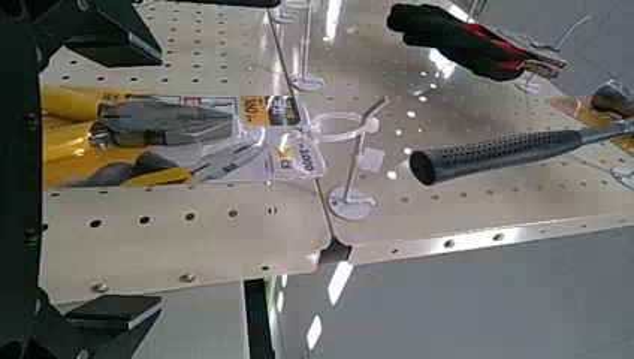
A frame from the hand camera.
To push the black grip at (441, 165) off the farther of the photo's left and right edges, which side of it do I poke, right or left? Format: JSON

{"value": "right"}

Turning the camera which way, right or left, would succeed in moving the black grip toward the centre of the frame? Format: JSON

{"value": "right"}

